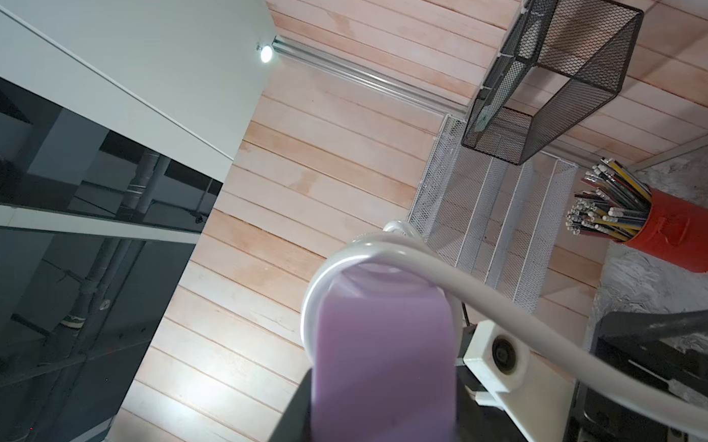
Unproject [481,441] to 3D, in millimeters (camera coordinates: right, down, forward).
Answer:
(27, 42, 71)

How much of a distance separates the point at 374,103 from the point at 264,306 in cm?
55.1

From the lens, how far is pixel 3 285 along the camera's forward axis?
2.012m

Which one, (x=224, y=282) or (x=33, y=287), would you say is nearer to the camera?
(x=224, y=282)

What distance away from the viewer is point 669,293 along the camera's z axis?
51.2cm

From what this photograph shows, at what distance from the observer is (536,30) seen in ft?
1.236

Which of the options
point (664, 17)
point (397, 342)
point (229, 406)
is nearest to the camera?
point (397, 342)

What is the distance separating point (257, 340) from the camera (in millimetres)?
867

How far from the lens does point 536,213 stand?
0.715 m

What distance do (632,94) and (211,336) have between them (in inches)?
40.04

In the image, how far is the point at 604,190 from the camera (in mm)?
476

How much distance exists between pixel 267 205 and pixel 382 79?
0.423 metres

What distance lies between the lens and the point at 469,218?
2.410 feet

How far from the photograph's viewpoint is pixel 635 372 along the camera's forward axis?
20.6 cm

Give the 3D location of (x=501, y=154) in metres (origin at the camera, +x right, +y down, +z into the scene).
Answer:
(0.312, -0.133, 0.682)

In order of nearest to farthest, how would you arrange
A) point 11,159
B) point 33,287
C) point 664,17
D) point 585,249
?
1. point 664,17
2. point 585,249
3. point 11,159
4. point 33,287

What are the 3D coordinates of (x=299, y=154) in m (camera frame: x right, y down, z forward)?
(-0.140, -0.166, 0.894)

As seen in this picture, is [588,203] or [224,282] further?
[224,282]

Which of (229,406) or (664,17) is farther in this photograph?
(229,406)

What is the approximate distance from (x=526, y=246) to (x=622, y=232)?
252 millimetres

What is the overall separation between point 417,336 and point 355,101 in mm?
862

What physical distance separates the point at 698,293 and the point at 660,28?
0.360 m

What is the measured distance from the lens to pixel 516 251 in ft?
2.350
